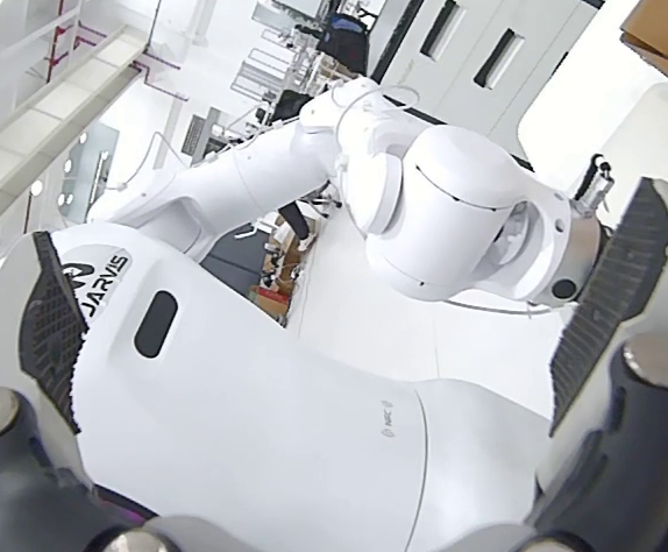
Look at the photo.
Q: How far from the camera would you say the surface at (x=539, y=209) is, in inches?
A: 13.2in
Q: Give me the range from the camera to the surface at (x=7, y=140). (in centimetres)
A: 602.7cm
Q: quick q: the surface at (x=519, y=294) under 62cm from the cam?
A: yes
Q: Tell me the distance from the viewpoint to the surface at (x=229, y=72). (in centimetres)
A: 665.7cm
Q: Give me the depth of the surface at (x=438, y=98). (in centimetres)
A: 111.4cm
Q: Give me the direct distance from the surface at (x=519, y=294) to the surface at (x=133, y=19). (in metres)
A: 7.410m
